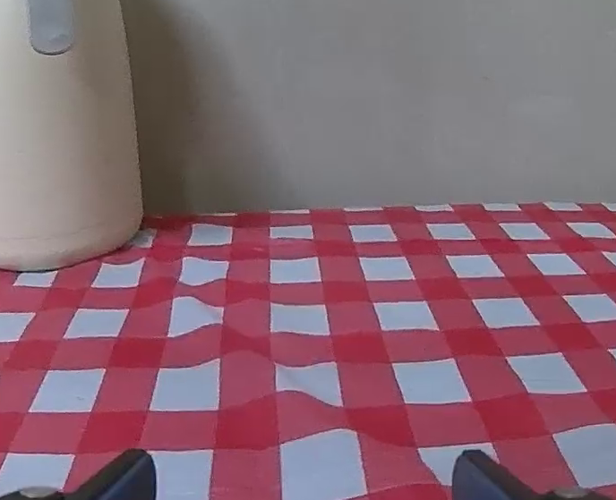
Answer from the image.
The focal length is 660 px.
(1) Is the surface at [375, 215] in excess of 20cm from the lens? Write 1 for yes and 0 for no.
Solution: 1
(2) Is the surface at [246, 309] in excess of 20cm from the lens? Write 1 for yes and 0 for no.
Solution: 1
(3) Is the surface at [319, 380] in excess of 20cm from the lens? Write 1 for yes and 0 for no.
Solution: 1
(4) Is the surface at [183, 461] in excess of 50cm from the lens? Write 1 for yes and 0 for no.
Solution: 0
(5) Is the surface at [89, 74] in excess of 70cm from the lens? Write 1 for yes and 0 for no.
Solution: 0
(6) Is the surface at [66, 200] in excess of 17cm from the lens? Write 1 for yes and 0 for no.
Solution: 1
